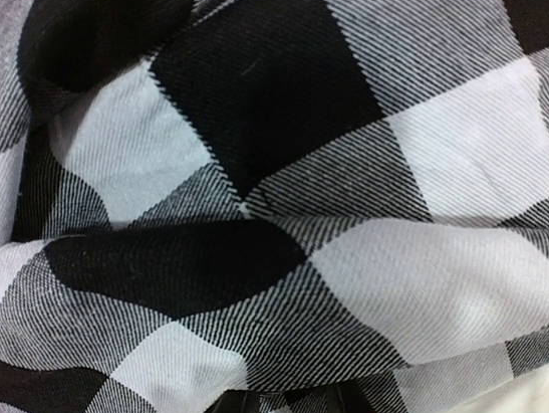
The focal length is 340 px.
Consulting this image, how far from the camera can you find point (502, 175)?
72 millimetres

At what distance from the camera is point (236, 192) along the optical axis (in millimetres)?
82

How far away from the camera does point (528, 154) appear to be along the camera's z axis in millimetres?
70

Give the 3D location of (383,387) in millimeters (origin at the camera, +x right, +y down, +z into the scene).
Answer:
(31, 52, 85)

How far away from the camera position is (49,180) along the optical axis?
3.32 inches

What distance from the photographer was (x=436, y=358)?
7.1cm

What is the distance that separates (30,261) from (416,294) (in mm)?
95

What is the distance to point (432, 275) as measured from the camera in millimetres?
69

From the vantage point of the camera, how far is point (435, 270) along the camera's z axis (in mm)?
70

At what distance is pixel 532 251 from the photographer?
6.9 cm

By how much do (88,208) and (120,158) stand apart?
0.018 metres

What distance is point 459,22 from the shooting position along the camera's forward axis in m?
0.066

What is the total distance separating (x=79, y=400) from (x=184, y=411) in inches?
1.26

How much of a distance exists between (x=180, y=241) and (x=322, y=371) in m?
0.045

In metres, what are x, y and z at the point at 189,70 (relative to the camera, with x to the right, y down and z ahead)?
(-0.021, -0.032, 0.076)

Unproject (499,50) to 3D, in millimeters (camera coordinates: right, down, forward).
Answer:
(56, -39, 67)

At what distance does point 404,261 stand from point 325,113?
38 millimetres
